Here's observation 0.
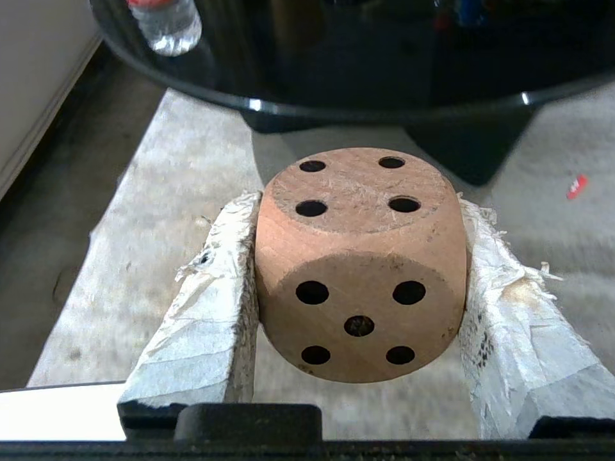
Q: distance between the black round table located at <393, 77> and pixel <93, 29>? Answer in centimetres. 91.6
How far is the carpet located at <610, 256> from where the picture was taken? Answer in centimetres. 70.0
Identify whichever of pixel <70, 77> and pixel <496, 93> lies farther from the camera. pixel <70, 77>
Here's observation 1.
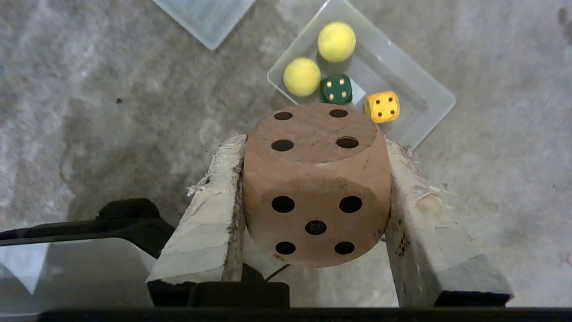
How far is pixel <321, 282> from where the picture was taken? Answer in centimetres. 57.6
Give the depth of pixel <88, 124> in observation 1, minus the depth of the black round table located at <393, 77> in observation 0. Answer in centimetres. 16.0
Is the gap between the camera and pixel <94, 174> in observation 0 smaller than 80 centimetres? no
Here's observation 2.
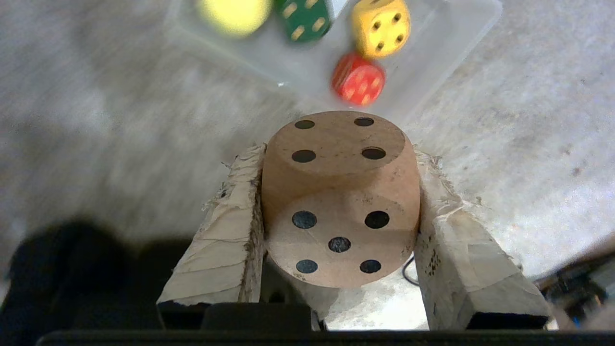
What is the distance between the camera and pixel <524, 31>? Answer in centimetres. 39.6
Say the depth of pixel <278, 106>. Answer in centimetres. 39.8
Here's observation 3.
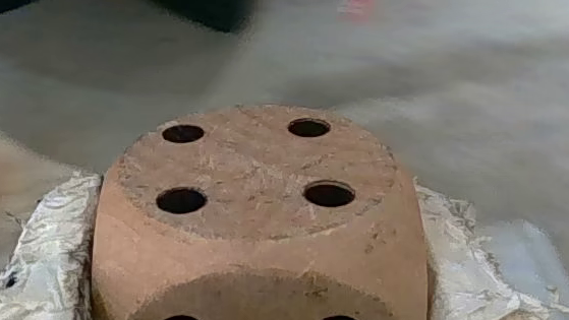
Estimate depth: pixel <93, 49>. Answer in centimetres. 101.6
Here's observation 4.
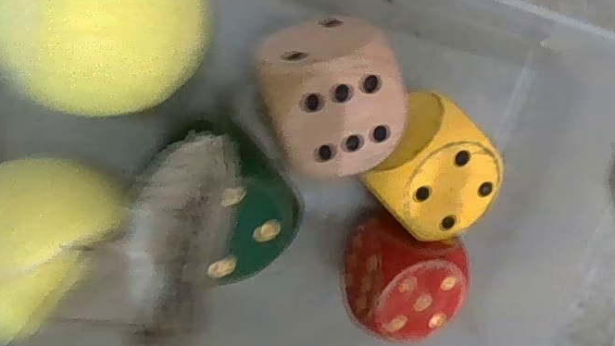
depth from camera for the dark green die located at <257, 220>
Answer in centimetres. 21.4
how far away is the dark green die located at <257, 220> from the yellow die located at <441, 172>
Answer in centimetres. 7.3
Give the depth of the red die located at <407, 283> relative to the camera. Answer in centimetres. 25.3
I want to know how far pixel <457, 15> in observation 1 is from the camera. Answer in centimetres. 51.2
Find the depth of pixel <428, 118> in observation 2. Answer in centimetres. 45.1
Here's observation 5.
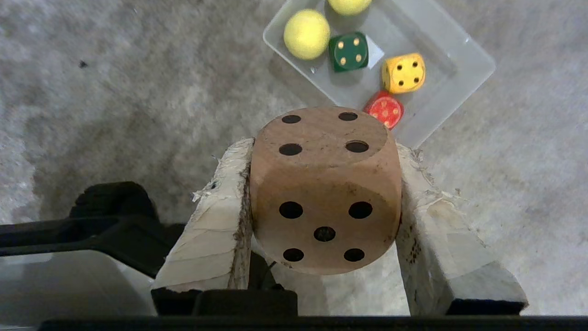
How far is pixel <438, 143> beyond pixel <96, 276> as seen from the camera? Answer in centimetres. 19.3
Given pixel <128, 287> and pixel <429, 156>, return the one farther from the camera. pixel <429, 156>
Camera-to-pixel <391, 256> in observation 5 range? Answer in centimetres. 54.8
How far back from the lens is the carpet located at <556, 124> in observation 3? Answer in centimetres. 90.1
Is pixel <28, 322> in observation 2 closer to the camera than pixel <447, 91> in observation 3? yes
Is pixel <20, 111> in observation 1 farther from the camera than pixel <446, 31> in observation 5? yes
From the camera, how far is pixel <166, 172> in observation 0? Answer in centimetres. 97.4
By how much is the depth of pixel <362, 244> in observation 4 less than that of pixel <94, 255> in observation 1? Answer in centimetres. 5.7
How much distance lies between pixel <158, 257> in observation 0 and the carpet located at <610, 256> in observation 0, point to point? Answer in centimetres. 85.3
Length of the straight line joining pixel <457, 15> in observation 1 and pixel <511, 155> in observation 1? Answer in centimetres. 27.7
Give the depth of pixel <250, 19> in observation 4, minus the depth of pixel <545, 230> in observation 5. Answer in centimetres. -28.7
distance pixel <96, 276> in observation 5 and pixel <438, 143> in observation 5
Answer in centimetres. 50.3
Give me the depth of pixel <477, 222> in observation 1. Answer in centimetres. 54.8
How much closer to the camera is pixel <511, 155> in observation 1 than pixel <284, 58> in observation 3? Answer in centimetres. 45.7
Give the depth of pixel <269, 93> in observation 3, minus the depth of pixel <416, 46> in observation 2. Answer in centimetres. 57.0
